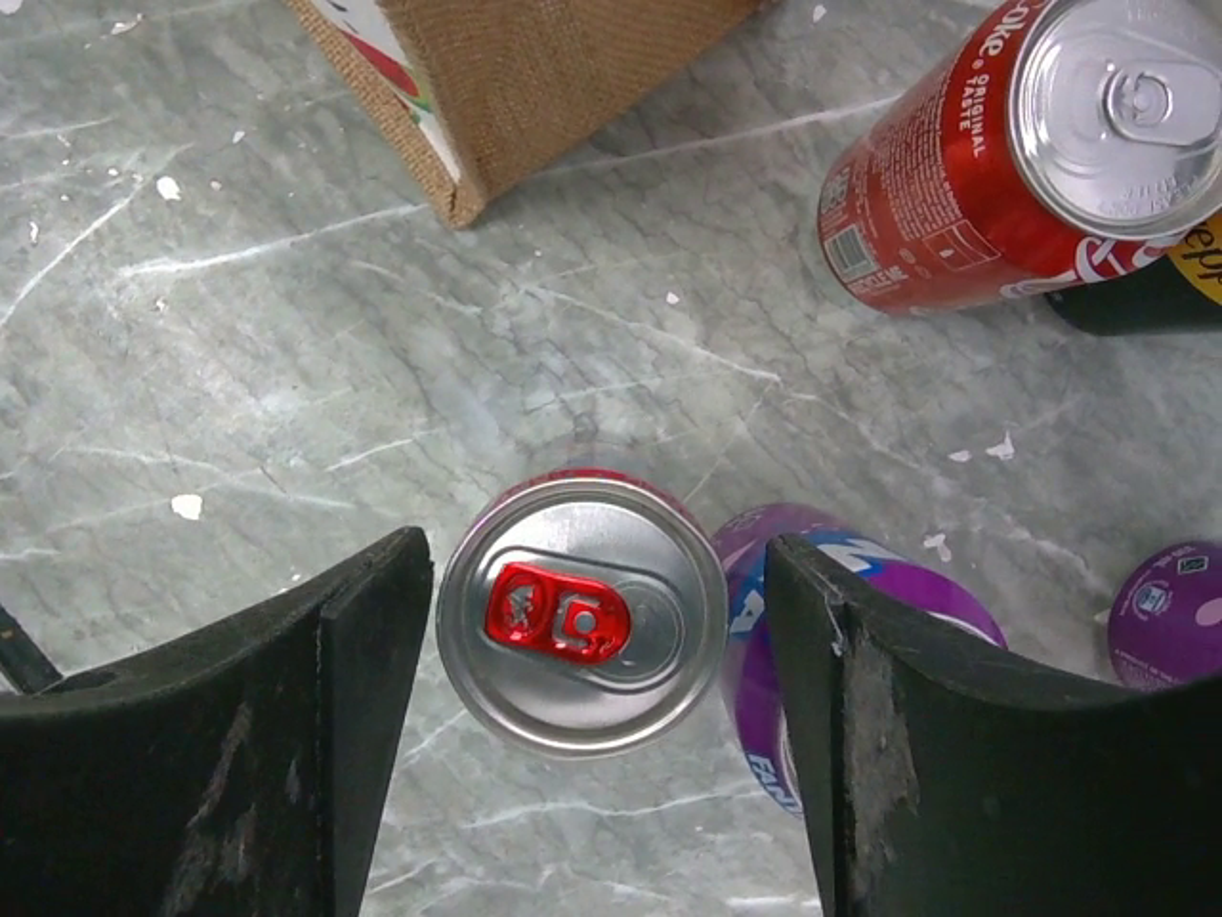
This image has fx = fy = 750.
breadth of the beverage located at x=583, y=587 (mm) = 51
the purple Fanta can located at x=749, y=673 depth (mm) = 170
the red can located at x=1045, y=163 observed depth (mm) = 148
